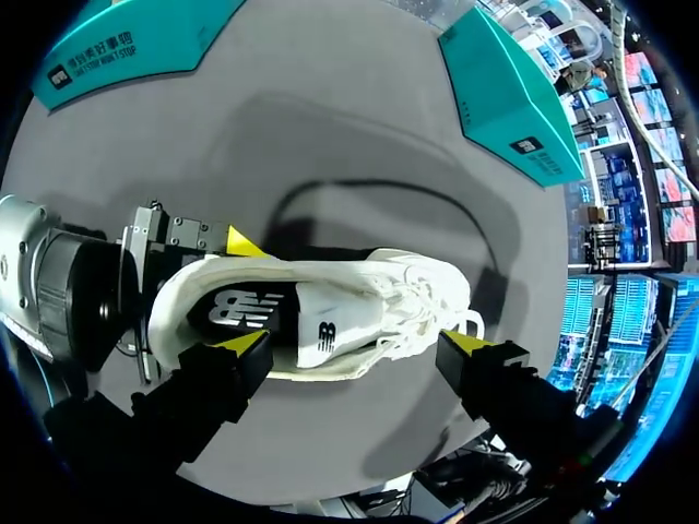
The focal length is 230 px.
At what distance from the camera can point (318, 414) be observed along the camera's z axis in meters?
0.22

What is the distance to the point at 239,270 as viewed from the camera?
0.12m

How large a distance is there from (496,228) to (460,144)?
15.4 cm

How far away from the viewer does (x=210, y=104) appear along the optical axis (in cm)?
17.9

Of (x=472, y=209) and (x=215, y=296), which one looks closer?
(x=215, y=296)

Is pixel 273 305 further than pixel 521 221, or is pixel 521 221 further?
pixel 521 221

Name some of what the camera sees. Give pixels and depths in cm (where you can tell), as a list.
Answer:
- dark insole (235,312): 15.6 cm
- laces (438,306)
- white tongue (327,329)

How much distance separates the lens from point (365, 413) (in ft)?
0.79

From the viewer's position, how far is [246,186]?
0.20 metres

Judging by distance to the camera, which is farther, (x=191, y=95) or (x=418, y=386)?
(x=418, y=386)

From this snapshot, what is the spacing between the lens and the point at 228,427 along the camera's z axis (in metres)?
0.17

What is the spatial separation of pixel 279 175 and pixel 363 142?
0.10 metres

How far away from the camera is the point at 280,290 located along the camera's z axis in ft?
0.56

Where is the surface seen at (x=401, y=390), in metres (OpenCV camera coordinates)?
(0.061, 0.182, 0.260)

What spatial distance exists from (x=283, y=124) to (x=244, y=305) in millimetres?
184

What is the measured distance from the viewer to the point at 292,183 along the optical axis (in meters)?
0.22

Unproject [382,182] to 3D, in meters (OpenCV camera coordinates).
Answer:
(0.032, -0.079, 0.256)

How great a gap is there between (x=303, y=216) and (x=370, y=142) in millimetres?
122
